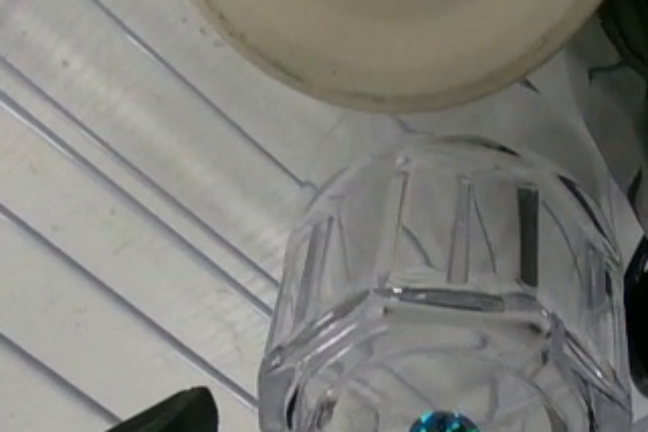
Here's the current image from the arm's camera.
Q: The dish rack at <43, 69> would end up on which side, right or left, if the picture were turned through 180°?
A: right
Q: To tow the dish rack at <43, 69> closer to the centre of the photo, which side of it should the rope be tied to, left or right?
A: right
